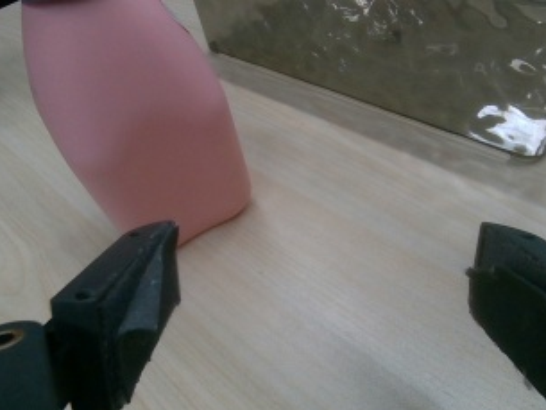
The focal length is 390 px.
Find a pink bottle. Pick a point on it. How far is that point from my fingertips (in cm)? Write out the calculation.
Where the fingertips would meet: pixel (318, 237), depth ≈ 11.2 cm
Pink bottle: pixel (127, 93), depth ≈ 13.3 cm
Ahead = object depth - fingertip depth = 13.3 - 11.2 = 2.1 cm
Right of the fingertips ≈ -6.4 cm
Down from the fingertips ≈ -4.8 cm
Straight-line distance = sqrt(ahead^2 + right^2 + down^2) = sqrt(2.1^2 + (-6.4)^2 + (-4.8)^2) = 8.3 cm
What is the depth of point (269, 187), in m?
0.213
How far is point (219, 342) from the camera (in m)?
0.160
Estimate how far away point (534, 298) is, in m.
0.075
